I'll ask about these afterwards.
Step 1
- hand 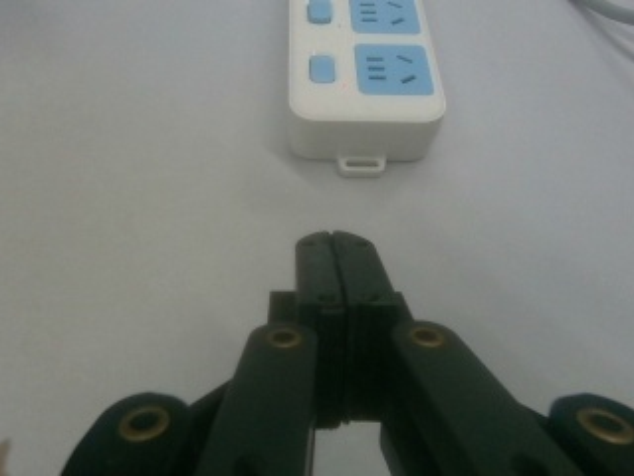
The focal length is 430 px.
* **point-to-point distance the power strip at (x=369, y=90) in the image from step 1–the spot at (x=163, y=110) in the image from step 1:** 10.6 centimetres.
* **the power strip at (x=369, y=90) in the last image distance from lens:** 19.5 centimetres.
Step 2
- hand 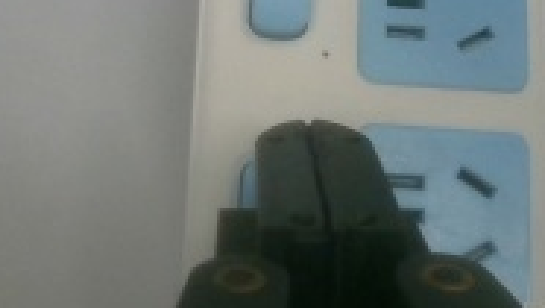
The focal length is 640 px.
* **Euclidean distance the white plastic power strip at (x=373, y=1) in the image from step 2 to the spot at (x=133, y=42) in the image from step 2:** 5.8 centimetres.
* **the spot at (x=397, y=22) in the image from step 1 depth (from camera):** 21.9 centimetres.
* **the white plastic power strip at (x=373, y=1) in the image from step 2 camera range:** 12.7 centimetres.
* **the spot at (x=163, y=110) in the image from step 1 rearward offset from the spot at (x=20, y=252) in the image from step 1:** 4.4 centimetres.
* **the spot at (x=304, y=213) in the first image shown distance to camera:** 19.5 centimetres.
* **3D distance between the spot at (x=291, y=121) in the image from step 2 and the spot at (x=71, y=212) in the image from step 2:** 5.7 centimetres.
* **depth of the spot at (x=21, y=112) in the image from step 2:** 14.5 centimetres.
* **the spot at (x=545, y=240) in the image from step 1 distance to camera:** 19.8 centimetres.
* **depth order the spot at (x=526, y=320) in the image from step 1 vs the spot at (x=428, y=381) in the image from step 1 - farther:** The spot at (x=526, y=320) in the image from step 1.
